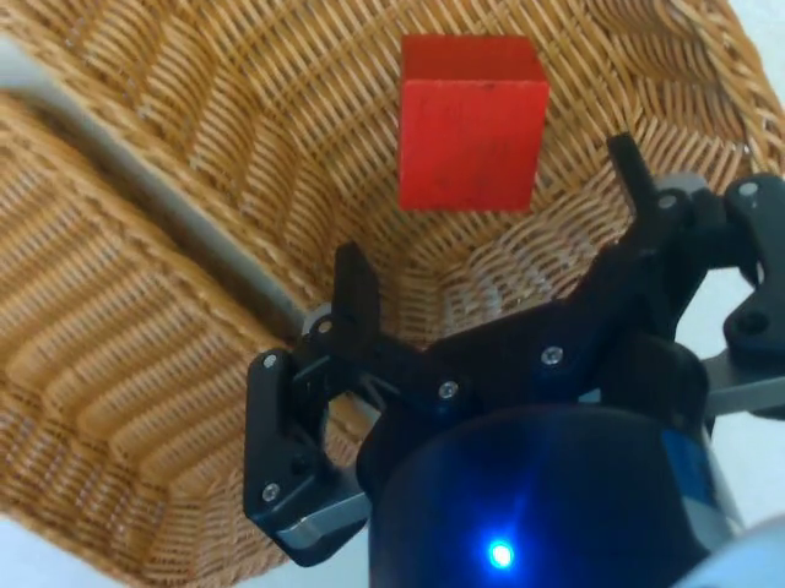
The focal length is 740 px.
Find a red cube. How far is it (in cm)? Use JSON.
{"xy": [472, 91], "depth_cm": 25.5}
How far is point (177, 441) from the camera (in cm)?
45.2
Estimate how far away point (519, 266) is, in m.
0.353
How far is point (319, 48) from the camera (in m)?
0.303
